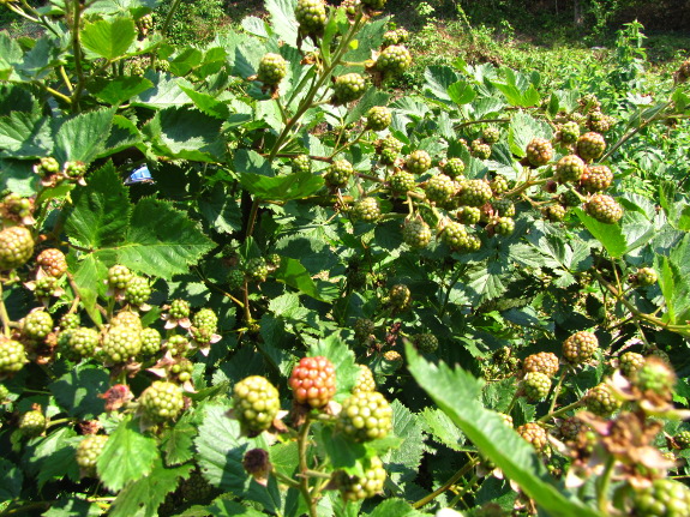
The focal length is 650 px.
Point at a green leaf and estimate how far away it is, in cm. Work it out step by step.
Location: (159, 241)
Endpoints: (96, 252), (208, 238)
Size in pixels = √((208 − 96)² + (252 − 238)²) = 113 px
True size ≈ 5.9 cm
Distance = focal length × true size ÷ size in pixels = 650 × 5.9 ÷ 113 = 33.9 cm
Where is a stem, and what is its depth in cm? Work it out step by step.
Location: (445, 485)
Endpoints: (413, 508), (478, 460)
Size in pixels = √((478 − 413)² + (508 − 460)²) = 81 px
True size ≈ 4.1 cm
Distance = focal length × true size ÷ size in pixels = 650 × 4.1 ÷ 81 = 32.9 cm
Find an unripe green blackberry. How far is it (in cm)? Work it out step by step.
Location: (256, 403)
Endpoints: (252, 376), (259, 431)
Size in pixels = √((259 − 252)² + (431 − 376)²) = 55 px
True size ≈ 2.1 cm
Distance = focal length × true size ÷ size in pixels = 650 × 2.1 ÷ 55 = 24.8 cm
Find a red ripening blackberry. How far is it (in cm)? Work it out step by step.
Location: (313, 382)
Endpoints: (312, 407), (316, 356)
Size in pixels = √((316 − 312)² + (407 − 356)²) = 51 px
True size ≈ 1.9 cm
Distance = focal length × true size ÷ size in pixels = 650 × 1.9 ÷ 51 = 24.2 cm
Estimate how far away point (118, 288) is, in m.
0.305
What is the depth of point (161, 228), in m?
0.342
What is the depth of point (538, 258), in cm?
41.6
